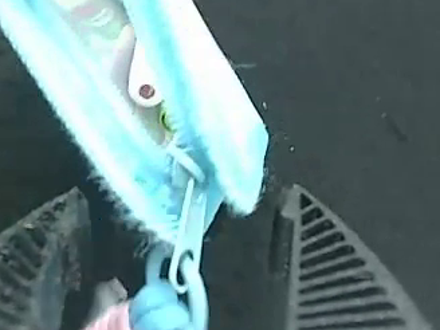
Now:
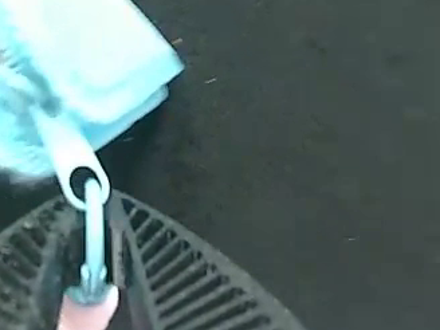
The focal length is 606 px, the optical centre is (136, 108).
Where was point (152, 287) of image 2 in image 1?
on the gripper
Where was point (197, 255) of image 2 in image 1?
on the gripper
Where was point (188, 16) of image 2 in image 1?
[276, 80]
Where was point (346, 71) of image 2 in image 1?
[421, 160]
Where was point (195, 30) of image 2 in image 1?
[281, 95]
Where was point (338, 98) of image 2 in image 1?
[410, 186]
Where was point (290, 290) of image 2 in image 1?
out of view
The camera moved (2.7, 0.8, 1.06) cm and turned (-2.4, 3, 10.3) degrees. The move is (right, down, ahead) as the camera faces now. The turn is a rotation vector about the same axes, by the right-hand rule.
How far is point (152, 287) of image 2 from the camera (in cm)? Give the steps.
Same point in image 1: it moves with the camera, so can't triangulate
Depth by eye ≈ 9.9 cm
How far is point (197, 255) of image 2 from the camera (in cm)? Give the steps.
Same point in image 1: it moves with the camera, so can't triangulate
Depth by eye ≈ 10.6 cm
